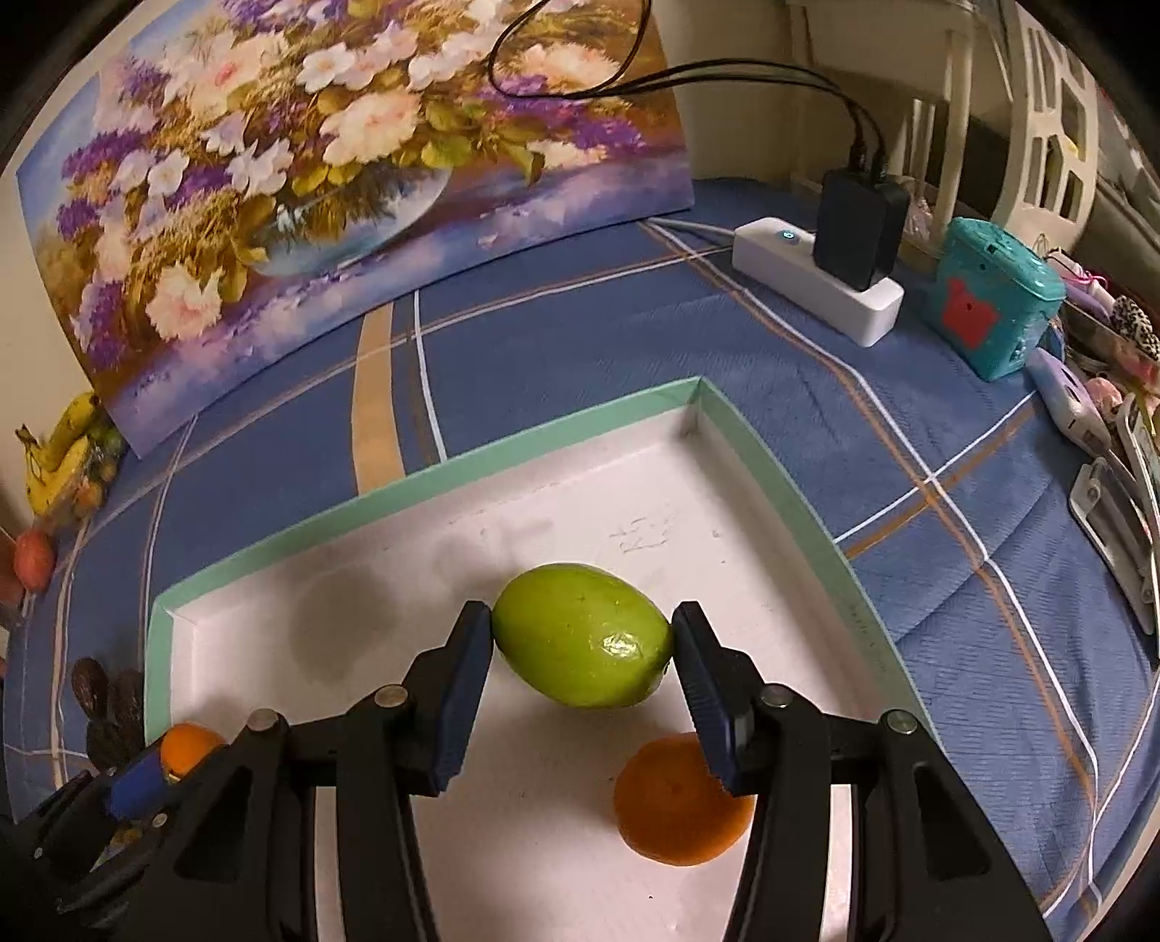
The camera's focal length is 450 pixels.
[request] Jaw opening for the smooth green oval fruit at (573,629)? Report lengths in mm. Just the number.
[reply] 47
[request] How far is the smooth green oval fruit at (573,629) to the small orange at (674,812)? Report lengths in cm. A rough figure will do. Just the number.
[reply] 5
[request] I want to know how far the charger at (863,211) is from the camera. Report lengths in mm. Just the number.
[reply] 157
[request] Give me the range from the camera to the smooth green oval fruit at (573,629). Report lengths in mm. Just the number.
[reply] 102
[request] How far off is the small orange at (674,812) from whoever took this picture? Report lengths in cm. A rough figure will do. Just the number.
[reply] 9
